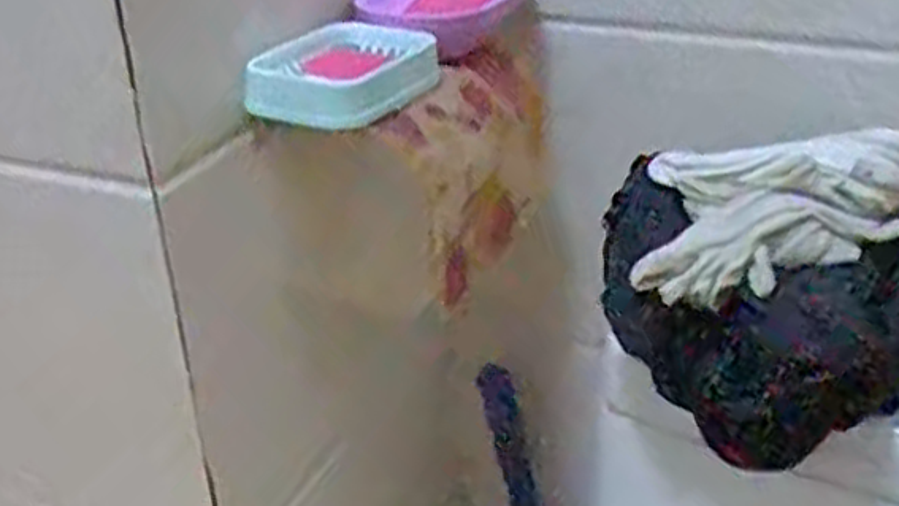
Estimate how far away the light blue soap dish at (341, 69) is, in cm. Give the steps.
Opposite edges: (244, 73), (441, 73)
Physical span ~ 12.8 cm
Apparent span = 441 - 244 = 197 px
Focal length ~ 1060 px
Depth = focal length * physical span / apparent span = 1060 * 12.8 / 197 = 68.9 cm
